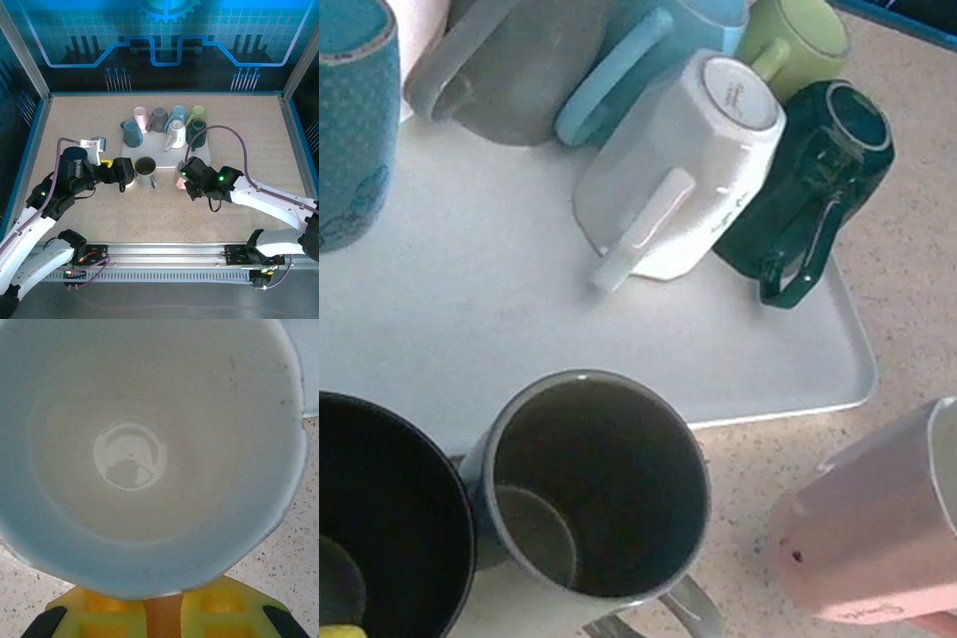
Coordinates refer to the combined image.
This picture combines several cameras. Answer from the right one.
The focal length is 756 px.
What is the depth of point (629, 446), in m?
0.285
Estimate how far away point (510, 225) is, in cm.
39.9
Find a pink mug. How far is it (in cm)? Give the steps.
Pixel: (892, 525)
Edge pixels: (894, 618), (942, 399)
Apparent size = √((942 - 894)² + (618 - 399)²) = 224 px
Actual size ≈ 9.5 cm
Distance = focal length · actual size / apparent size = 756 · 9.5 / 224 = 32.1 cm
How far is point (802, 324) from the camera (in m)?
0.495
